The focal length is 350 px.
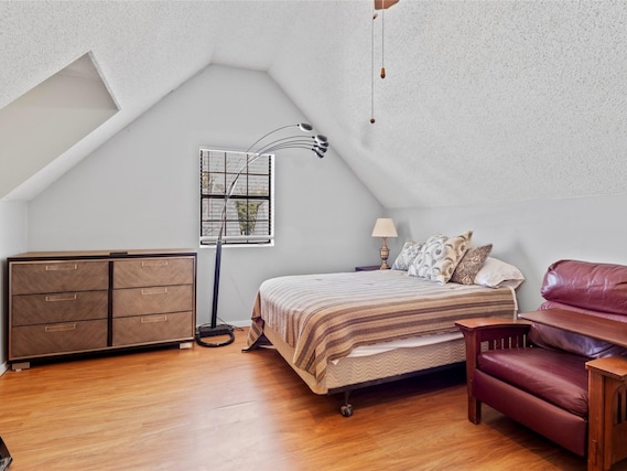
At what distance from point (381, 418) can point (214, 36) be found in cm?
356

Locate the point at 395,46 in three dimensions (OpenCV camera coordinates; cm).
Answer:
(63, -146, 271)

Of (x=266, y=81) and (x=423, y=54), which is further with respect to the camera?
(x=266, y=81)

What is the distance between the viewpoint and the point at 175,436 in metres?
1.99

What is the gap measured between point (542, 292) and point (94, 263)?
358 cm

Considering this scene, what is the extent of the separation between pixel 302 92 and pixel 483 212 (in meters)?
2.39

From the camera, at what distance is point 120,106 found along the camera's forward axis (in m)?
2.92

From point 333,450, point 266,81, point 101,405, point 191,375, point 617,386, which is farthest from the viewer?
point 266,81

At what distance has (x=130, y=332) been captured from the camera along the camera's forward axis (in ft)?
10.5

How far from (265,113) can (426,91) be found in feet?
7.01

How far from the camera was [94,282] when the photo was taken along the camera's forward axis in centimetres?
306

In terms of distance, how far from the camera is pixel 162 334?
330 centimetres

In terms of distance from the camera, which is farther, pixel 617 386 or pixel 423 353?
pixel 423 353

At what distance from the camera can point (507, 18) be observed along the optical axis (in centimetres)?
203

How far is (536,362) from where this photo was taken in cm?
195

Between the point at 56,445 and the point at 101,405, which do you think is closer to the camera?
the point at 56,445

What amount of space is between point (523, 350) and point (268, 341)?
88.0 inches

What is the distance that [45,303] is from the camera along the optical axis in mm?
2904

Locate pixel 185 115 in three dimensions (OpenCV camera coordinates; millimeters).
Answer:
(-1438, -1350, 3898)

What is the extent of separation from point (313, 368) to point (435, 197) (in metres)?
2.56

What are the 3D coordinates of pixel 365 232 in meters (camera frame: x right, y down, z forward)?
(0.72, -0.05, 4.85)

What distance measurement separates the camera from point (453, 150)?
3.17m

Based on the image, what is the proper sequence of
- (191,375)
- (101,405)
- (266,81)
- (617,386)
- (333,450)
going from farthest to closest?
(266,81)
(191,375)
(101,405)
(333,450)
(617,386)
